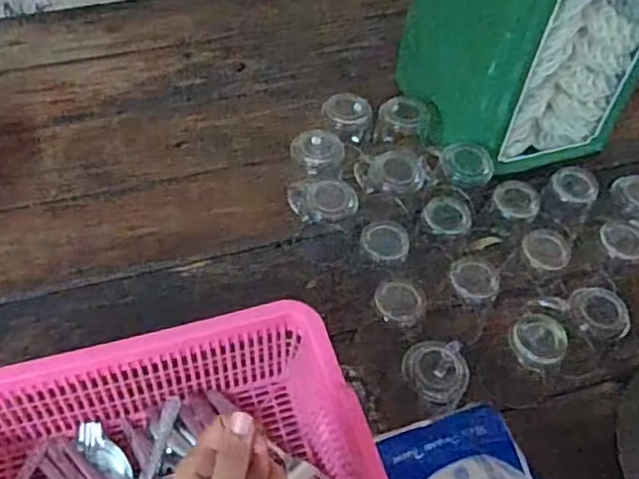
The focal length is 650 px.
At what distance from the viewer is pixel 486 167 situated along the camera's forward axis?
77.9 cm

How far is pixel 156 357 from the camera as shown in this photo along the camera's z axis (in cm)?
62.5

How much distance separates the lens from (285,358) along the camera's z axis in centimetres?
64.4

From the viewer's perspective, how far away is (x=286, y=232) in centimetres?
78.9

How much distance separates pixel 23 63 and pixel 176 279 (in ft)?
1.52

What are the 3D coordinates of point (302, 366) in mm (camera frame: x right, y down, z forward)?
(-18, 122, 613)

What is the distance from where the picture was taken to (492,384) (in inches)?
27.99

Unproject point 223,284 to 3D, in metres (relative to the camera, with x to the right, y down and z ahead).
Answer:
(-0.112, 0.054, 0.745)

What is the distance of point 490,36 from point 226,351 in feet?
1.47

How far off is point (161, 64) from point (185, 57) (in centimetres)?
3.7

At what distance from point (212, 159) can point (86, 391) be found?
1.162 ft

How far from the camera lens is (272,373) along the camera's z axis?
646 mm

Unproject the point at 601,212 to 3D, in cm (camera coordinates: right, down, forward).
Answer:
(33.8, -3.0, 79.8)

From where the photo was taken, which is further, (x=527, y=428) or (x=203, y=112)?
(x=203, y=112)

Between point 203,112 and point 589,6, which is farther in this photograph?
point 203,112

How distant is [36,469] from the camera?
0.58 meters

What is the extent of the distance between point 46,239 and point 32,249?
20 mm

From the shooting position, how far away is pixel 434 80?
0.86m

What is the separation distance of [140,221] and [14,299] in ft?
0.55

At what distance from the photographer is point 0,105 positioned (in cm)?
88.5
